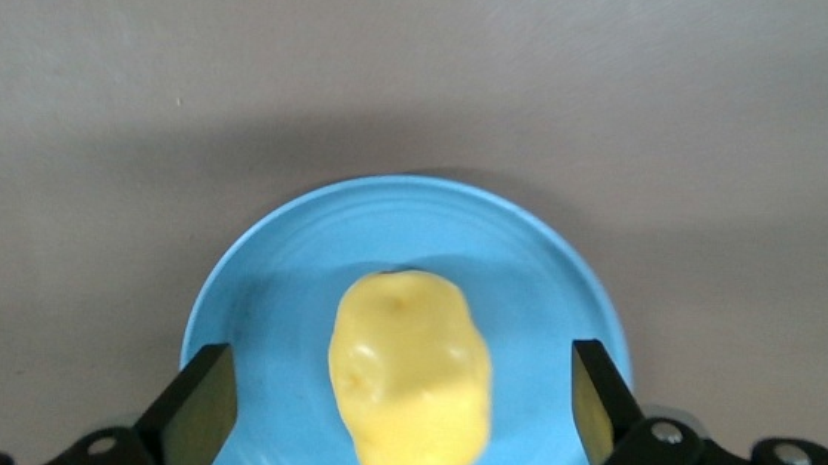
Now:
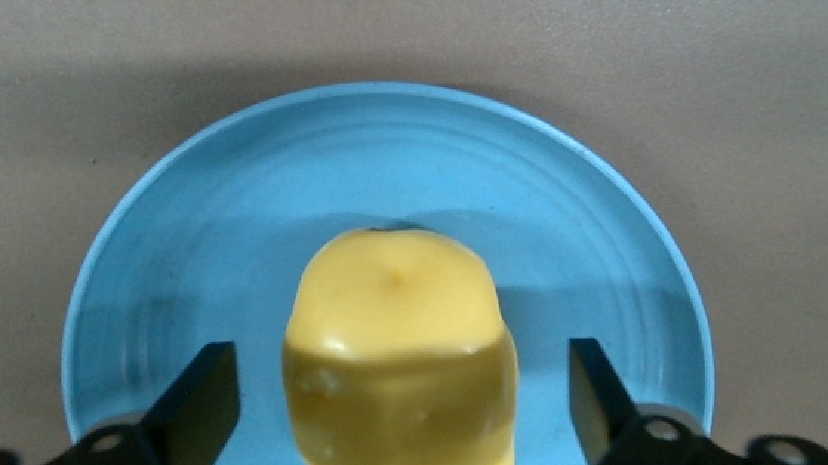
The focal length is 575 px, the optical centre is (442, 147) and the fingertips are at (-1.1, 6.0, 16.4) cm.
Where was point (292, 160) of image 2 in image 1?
[327, 228]
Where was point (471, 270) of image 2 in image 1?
[452, 297]
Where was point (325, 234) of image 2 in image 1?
[353, 276]
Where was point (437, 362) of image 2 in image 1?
[431, 357]
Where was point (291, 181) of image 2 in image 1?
[327, 242]
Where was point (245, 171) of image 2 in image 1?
[296, 237]
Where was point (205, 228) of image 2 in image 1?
[271, 277]
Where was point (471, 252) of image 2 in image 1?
[451, 284]
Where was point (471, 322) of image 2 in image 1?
[454, 332]
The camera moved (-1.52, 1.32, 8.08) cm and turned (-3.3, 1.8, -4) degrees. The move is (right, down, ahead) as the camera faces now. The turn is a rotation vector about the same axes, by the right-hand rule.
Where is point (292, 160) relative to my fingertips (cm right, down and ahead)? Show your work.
In image 1: (327, 228)
Lens distortion: small
Corrected for the turn = (327, 228) rotated by (3.3, -1.8, 4) degrees = (305, 186)
Disparity in y = 186 − 160 = 26 px
Pixels from centre = 186 − 147 = 39 px
Depth = (focal length × move down − pixels from centre × move ahead) ÷ disparity = (575 × 1.32 − 39 × 8.08) ÷ 26 = (759 − 315.12) ÷ 26 = 443.88 ÷ 26 = 17.1 cm
Right of the camera = (x − centre x) × depth ÷ focal length = (292 − 442) × 17.1 ÷ 575 = -4.5 cm
Down from the camera = (y − centre y) × depth ÷ focal length = (160 − 147) × 17.1 ÷ 575 = 0.4 cm
From the fingertips = (right, down, depth) − fingertips = (-4.5, 0.4, 17.1) − (-1.1, 6.0, 16.4) = (-3.4, -5.6, 0.7) cm
Between the fingers? no
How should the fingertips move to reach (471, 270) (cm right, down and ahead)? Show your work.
In image 1: (452, 297)
Lens distortion: small
Corrected for the turn = (452, 297) rotated by (3.3, -1.8, 4) degrees = (425, 262)
Disparity in x = 425 − 471 = -46 px
Pixels from centre = 425 − 442 = -17 px
Depth = (focal length × move right − pixels from centre × move ahead) ÷ disparity = (575 × (-1.52) − (-17) × 8.08) ÷ (-46) = (-874 − (-137.36)) ÷ (-46) = -736.64 ÷ (-46) = 16.0 cm
Right of the camera = (x − centre x) × depth ÷ focal length = (471 − 442) × 16.0 ÷ 575 = 0.8 cm
Down from the camera = (y − centre y) × depth ÷ focal length = (270 − 147) × 16.0 ÷ 575 = 3.4 cm
From the fingertips = (right, down, depth) − fingertips = (0.8, 3.4, 16.0) − (-1.1, 6.0, 16.4) = (1.9, -2.6, -0.4) cm
Between the fingers? no
